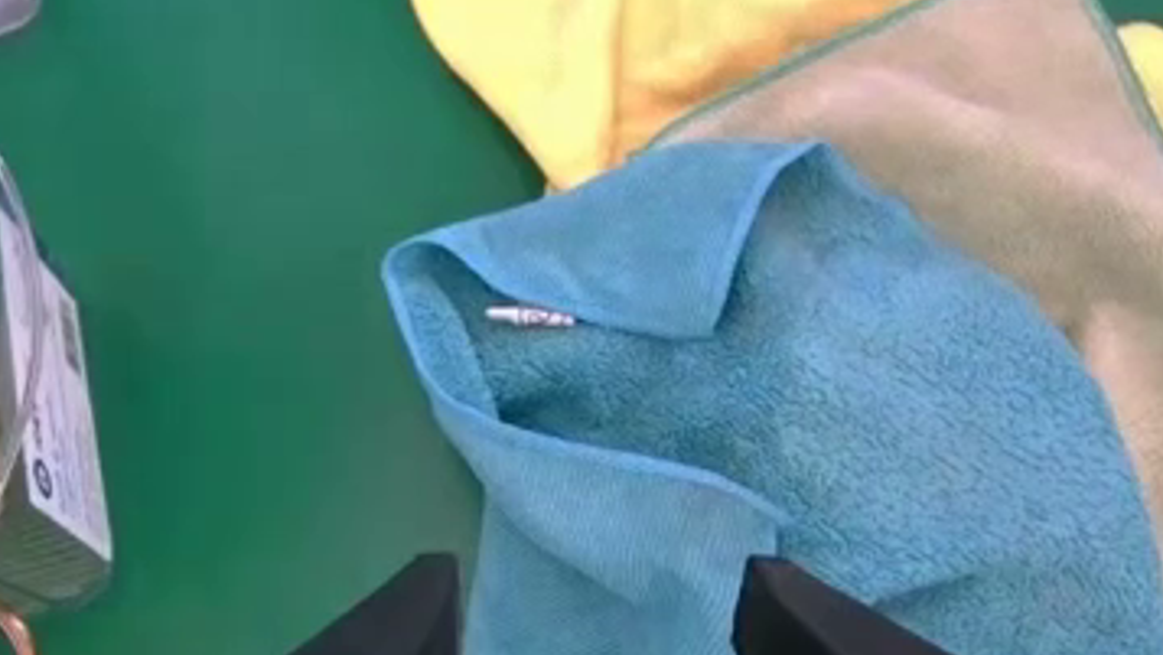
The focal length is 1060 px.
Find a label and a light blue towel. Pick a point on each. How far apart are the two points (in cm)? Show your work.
Label: at (63, 467), depth: about 33.4 cm
Light blue towel: at (809, 399), depth: about 30.7 cm
Offset across the image: about 22.9 cm
Depth offset = 33.4 - 30.7 = 2.7 cm
Distance = sqrt(offset across the image^2 + depth offset^2) = sqrt(22.9^2 + 2.7^2) = 23.1 cm
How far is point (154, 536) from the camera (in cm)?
36.7
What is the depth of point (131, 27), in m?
0.46
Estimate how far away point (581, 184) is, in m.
0.34
